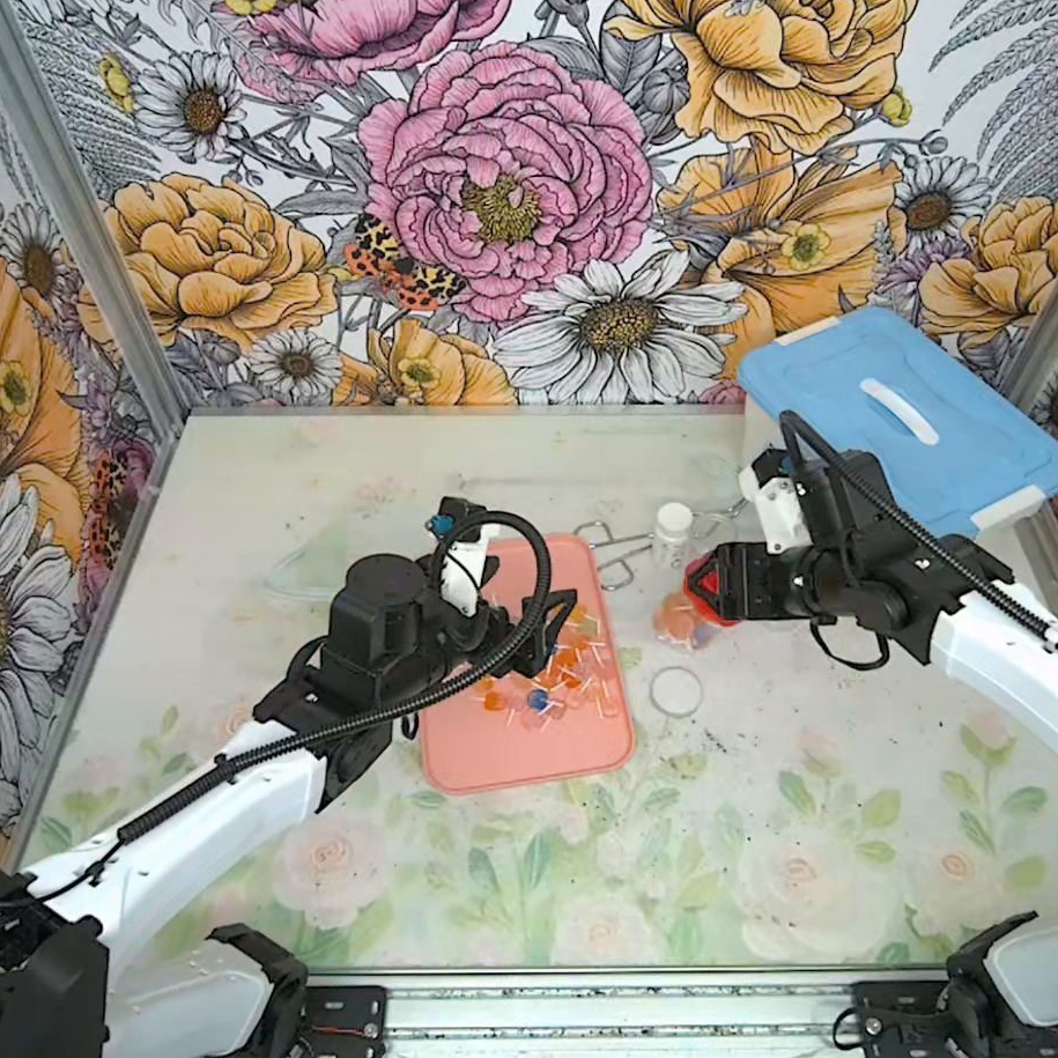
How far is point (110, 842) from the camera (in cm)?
47.7
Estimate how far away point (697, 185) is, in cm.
102.6
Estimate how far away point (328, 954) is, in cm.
79.9
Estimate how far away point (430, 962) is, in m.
0.795
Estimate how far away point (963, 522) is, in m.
0.893
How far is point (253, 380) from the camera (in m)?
1.247
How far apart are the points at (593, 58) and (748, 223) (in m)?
0.272
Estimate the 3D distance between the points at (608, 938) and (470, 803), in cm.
18.3
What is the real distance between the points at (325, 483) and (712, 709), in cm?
57.4
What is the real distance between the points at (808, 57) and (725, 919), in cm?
86.0
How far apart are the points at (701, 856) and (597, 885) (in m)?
0.105
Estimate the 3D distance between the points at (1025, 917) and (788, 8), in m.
0.848
